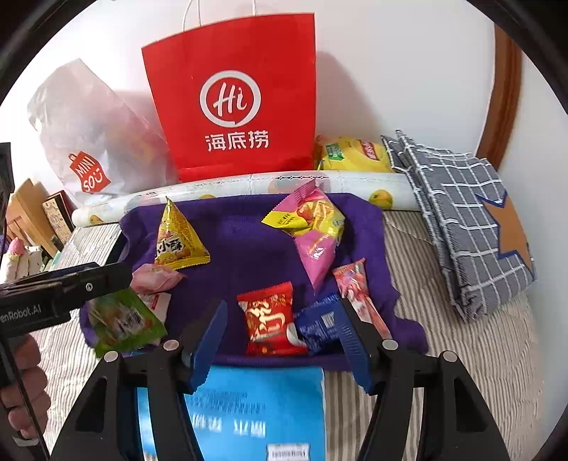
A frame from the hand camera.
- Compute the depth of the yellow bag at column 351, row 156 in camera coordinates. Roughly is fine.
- About 33 centimeters.
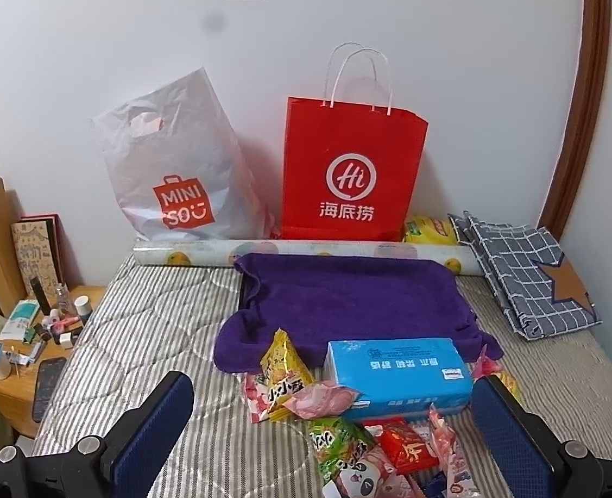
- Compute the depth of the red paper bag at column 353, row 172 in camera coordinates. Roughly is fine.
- About 55 centimeters.
